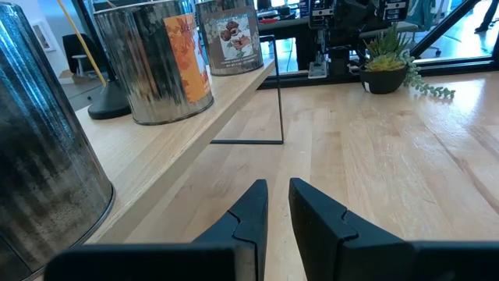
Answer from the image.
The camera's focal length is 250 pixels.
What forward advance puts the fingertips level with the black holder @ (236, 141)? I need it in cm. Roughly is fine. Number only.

35

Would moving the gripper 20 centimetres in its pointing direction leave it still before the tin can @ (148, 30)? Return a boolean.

false

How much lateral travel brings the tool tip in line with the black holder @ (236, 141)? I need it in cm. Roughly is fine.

4 to the left

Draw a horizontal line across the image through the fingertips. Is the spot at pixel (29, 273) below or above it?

below

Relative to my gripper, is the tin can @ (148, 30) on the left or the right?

left

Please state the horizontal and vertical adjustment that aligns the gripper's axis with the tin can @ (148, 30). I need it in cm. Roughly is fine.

8 to the left, then 7 up

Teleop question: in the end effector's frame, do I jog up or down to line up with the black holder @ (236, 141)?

down

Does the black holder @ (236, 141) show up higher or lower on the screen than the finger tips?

higher

